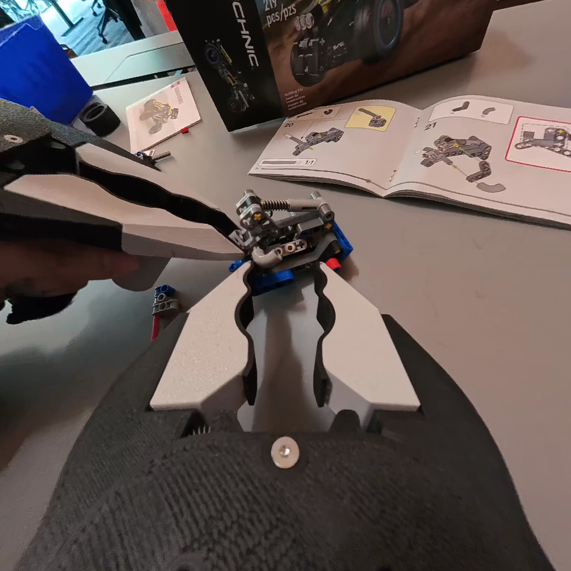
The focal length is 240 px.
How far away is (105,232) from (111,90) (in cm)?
52.7

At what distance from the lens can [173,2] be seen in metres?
0.186

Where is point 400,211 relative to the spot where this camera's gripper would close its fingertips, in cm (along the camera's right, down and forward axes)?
(8.6, -4.2, 2.8)

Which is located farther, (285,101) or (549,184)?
(285,101)

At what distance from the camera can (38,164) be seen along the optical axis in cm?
12.0

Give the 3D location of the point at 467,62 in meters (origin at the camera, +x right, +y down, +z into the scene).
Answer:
(0.172, -0.211, 0.227)

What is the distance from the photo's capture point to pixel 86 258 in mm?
116

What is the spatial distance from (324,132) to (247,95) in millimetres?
90

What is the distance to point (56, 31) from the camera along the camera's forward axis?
327.3 cm

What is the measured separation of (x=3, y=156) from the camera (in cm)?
10.1

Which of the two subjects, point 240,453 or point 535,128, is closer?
point 240,453

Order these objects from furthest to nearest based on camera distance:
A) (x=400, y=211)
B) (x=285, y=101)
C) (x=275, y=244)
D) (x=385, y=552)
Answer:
(x=285, y=101) > (x=400, y=211) > (x=275, y=244) > (x=385, y=552)

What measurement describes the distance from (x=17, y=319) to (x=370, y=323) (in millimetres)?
216

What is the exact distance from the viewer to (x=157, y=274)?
145 mm

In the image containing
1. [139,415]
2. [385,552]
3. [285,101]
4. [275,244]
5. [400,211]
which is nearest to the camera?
[385,552]

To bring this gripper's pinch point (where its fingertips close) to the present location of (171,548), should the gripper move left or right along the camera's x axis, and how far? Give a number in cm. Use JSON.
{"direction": "left", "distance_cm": 1.8}

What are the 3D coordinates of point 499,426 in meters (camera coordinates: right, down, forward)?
(0.104, 0.068, 0.116)

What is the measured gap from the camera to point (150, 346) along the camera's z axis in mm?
78

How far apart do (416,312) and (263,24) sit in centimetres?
25.6

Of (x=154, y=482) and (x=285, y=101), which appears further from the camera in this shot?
(x=285, y=101)

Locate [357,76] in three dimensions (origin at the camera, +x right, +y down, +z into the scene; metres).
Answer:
(0.070, -0.204, 0.234)

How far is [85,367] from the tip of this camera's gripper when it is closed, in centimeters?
18.5

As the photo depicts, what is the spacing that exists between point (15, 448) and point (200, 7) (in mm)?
366

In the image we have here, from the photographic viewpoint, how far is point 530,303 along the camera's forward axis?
134 mm

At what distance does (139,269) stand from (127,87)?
48.9 centimetres

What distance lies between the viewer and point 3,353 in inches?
8.85

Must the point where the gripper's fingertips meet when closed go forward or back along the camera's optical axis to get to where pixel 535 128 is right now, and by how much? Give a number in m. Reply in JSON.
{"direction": "forward", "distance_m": 0.019}
